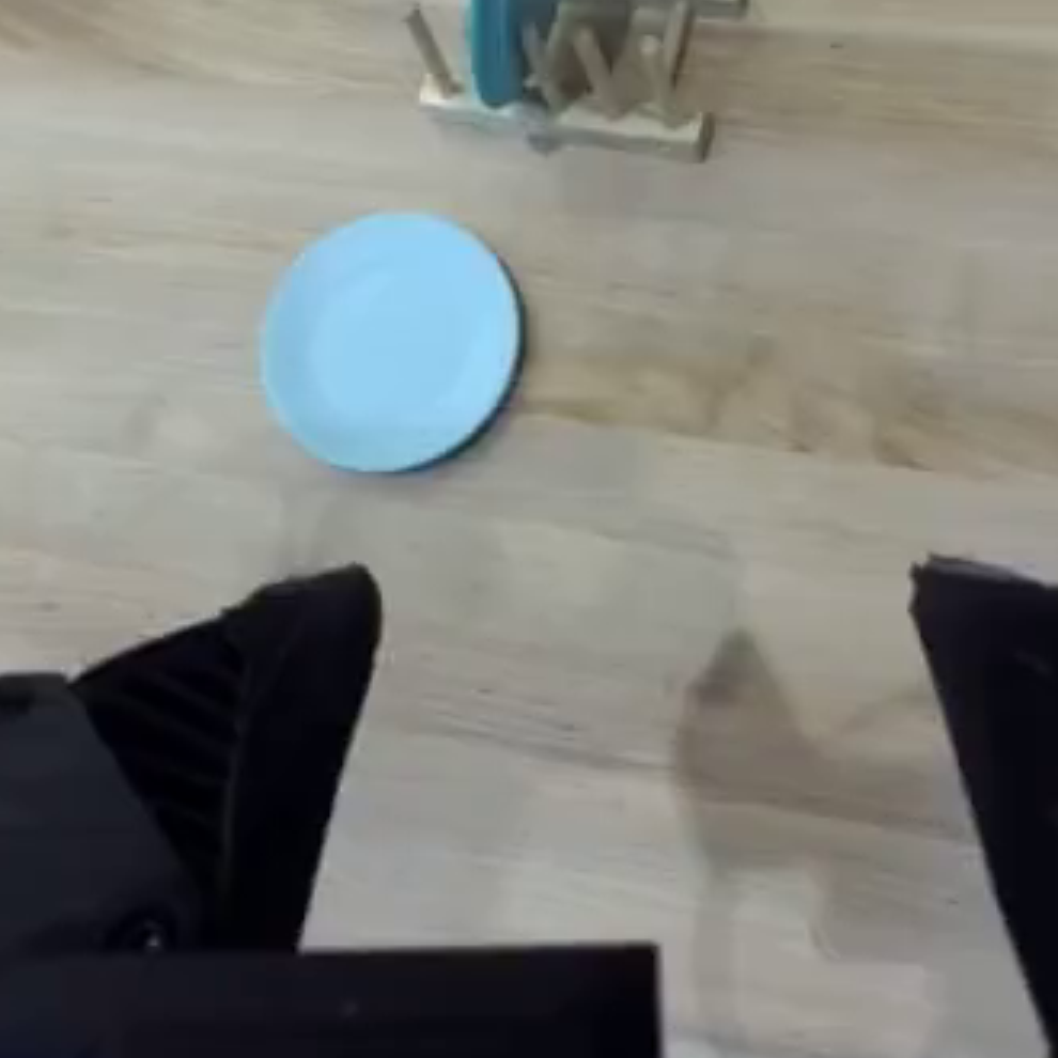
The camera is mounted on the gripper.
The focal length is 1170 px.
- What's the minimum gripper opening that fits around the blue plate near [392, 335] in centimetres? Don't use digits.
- twelve centimetres
